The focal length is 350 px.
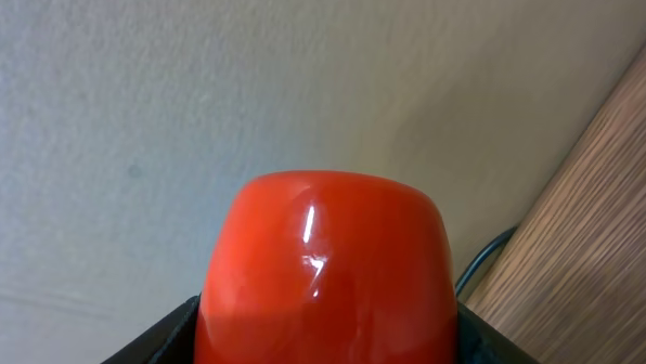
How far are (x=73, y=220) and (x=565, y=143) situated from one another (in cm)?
24.0

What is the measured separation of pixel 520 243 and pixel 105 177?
22.1 cm

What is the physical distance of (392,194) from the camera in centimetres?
7.9

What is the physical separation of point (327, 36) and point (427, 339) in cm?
11.6

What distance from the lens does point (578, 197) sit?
18.8 centimetres

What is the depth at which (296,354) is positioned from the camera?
63 millimetres

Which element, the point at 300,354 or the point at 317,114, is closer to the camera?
the point at 300,354

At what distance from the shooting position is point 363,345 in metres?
0.06

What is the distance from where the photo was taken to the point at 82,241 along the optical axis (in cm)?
15.3

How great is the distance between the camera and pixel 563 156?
7.45 inches

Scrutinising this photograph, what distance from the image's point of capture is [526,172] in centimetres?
18.8

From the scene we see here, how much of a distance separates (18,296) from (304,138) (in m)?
0.15

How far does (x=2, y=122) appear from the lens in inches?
5.13

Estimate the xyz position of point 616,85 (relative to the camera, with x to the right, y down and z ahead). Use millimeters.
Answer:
(153, -50, 181)

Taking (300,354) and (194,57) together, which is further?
(194,57)

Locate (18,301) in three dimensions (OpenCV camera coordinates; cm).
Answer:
(-14.0, 5.5, 16.0)

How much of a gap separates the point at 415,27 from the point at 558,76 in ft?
0.26

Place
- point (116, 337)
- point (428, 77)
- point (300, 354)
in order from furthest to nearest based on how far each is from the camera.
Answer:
point (116, 337) > point (428, 77) > point (300, 354)

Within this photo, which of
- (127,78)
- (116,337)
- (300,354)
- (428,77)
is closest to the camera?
(300,354)

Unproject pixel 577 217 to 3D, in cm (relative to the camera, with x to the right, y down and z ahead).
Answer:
(13.5, 1.9, 18.5)

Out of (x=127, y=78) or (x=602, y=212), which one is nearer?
(x=127, y=78)

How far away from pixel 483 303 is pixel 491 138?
0.355ft

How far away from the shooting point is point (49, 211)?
14.5 cm
